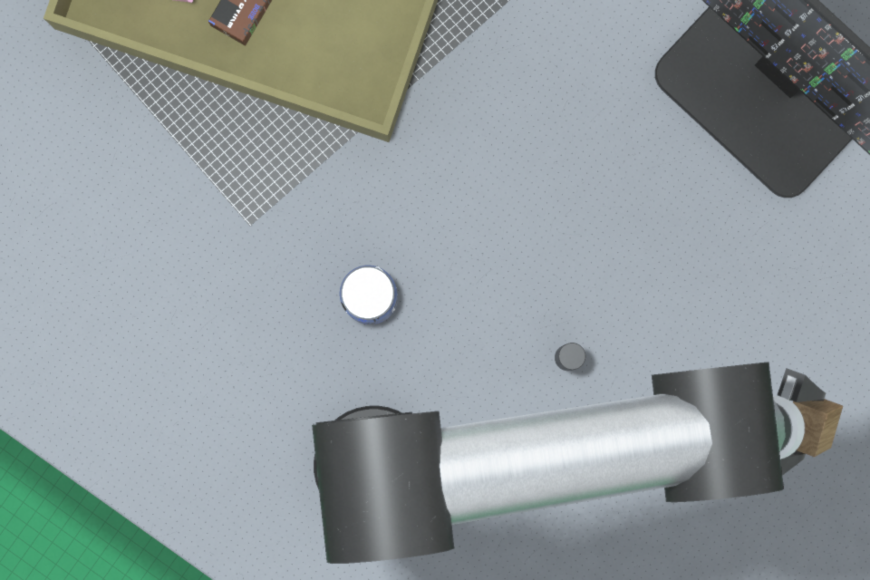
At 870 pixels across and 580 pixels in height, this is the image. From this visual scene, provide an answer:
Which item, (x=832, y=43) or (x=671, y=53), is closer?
(x=832, y=43)

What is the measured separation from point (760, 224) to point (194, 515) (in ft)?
2.345

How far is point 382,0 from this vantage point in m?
2.672

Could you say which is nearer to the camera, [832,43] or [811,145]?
[832,43]

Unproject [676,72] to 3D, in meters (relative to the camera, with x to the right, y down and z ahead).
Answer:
(0.272, -0.244, 2.661)

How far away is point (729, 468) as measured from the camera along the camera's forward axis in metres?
1.981

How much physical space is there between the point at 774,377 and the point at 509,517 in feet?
1.101

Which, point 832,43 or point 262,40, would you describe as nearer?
point 832,43

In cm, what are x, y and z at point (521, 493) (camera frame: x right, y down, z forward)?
(6.9, 16.3, 189.9)

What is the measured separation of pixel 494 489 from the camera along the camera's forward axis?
74.19 inches

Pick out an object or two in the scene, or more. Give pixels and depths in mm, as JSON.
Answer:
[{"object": "cylinder", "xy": [570, 356], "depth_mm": 2568}]

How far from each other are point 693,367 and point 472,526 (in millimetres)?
306

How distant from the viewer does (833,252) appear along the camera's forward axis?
2.661 m

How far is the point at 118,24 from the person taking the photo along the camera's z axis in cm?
267.1

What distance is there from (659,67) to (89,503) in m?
1.192

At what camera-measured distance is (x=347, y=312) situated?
257.7 cm

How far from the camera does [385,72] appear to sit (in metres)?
2.668

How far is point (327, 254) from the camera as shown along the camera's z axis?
2661 mm
